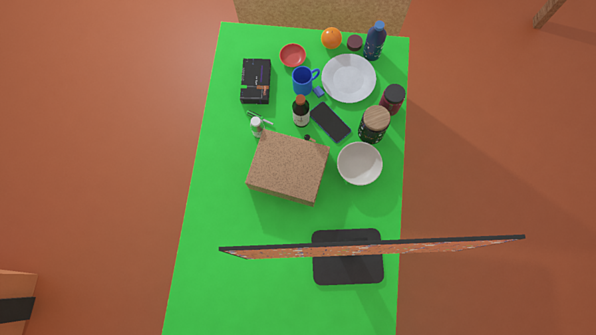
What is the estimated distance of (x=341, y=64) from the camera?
1.436m

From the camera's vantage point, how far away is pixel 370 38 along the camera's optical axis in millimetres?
1332

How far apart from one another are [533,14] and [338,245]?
2.245m

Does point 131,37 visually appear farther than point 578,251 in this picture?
Yes

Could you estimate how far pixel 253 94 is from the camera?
4.533 ft

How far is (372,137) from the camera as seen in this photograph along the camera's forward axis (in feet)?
4.222

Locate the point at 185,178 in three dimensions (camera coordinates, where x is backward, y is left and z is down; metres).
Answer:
(-2.100, 0.587, 0.057)

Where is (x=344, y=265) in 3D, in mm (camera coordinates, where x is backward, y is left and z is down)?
(-1248, -144, 305)

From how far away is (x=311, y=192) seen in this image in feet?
4.060

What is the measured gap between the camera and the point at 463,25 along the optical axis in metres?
2.298

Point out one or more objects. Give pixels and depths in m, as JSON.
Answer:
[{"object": "jar", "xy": [392, 98], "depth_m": 1.282}, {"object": "box", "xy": [287, 167], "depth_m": 1.260}, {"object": "bottle", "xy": [257, 127], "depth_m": 1.289}, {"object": "plate", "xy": [348, 78], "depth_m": 1.425}]

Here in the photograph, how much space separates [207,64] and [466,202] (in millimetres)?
1585

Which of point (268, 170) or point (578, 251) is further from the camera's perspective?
point (578, 251)

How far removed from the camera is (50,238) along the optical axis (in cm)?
203.4

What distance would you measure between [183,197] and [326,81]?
1059mm

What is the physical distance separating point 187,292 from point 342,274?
1.590ft

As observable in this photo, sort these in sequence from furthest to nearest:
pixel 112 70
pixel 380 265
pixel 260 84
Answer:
pixel 112 70 > pixel 260 84 > pixel 380 265

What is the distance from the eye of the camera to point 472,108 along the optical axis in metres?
2.161
